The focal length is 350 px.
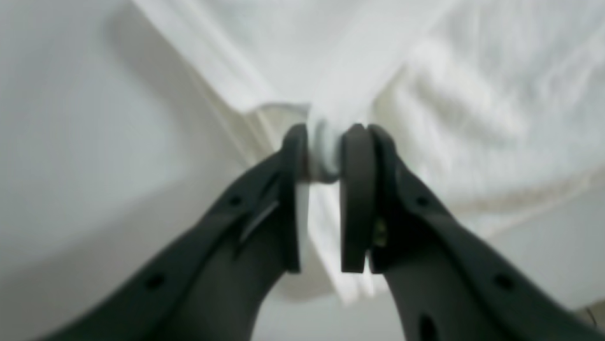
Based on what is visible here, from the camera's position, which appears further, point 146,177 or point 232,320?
point 146,177

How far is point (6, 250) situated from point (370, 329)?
20.7 cm

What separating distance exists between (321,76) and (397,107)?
1.44 inches

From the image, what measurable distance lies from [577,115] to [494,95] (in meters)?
0.037

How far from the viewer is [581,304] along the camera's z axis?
16.6cm

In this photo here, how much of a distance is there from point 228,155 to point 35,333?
0.567ft

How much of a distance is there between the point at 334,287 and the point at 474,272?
0.427ft

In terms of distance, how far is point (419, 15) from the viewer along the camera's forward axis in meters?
0.139

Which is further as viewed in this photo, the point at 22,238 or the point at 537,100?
the point at 22,238

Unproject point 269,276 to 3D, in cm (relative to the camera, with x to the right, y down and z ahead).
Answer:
(-0.9, 2.9, 9.6)

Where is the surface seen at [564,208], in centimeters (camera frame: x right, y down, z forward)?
(12.4, 1.8, 15.2)

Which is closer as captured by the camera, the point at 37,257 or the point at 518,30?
the point at 518,30

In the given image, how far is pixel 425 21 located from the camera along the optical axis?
5.50 inches

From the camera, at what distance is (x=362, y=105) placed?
0.150 meters

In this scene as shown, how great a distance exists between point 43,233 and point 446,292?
8.40 inches

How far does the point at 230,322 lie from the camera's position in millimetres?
79

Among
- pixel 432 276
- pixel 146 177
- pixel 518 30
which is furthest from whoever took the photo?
pixel 146 177

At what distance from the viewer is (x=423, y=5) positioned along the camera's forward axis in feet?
0.453

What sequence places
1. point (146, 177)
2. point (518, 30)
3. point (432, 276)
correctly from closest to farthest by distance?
point (432, 276), point (518, 30), point (146, 177)

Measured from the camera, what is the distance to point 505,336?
0.160 ft

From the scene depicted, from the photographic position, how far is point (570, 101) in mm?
139

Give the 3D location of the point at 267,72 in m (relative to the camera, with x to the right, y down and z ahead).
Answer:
(-0.015, -0.043, 0.155)

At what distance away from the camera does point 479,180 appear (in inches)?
5.97
